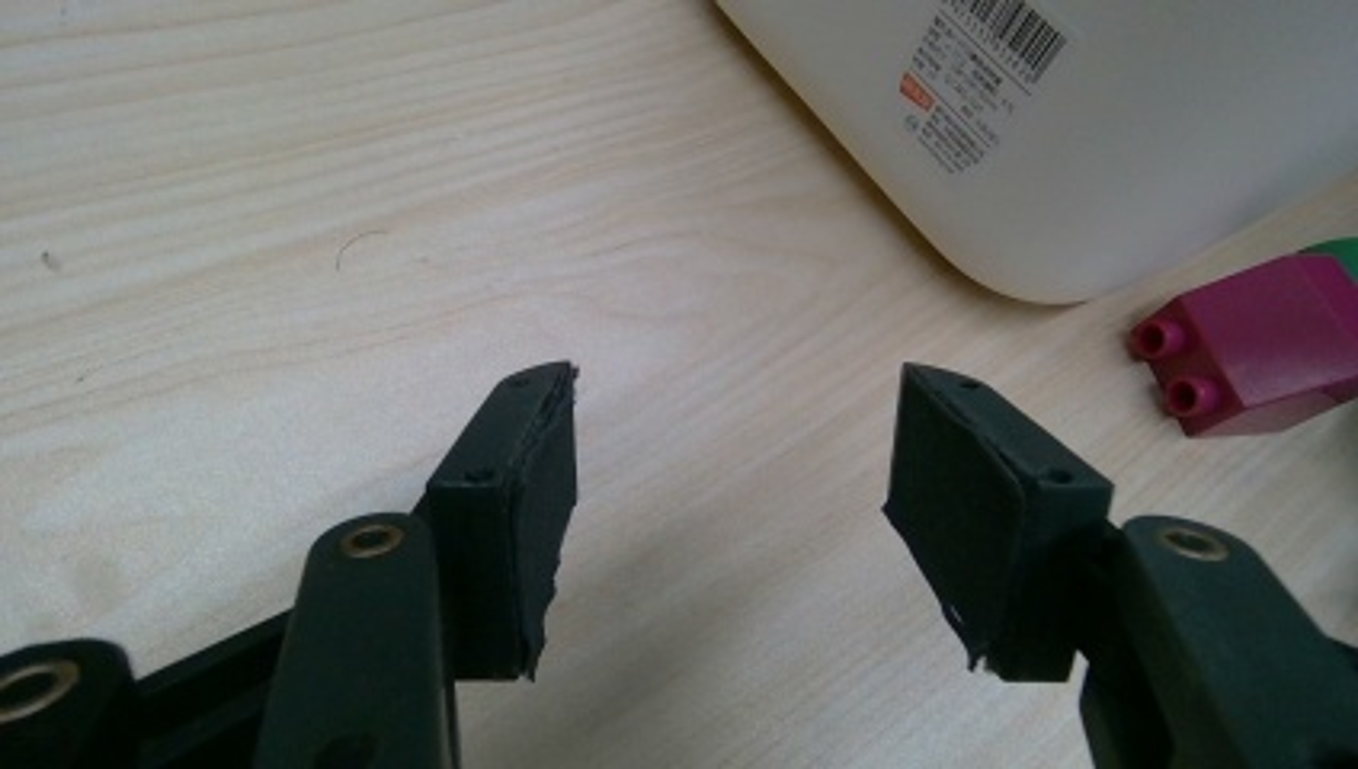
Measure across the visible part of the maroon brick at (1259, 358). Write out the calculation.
Real span ≈ 3.9 cm
Edge pixels: (1229, 276), (1286, 429)
Apparent span = √((1286 − 1229)² + (429 − 276)²) = 163 px
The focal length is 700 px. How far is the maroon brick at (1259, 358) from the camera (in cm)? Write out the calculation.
Distance = focal length × real span ÷ apparent span = 700 × 3.9 ÷ 163 = 16.7 cm
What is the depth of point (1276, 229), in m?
0.215
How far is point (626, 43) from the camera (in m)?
0.200
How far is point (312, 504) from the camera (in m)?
0.121
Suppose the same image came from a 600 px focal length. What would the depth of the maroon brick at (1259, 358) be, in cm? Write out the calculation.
Distance = focal length × real span ÷ apparent span = 600 × 3.9 ÷ 163 = 14.4 cm
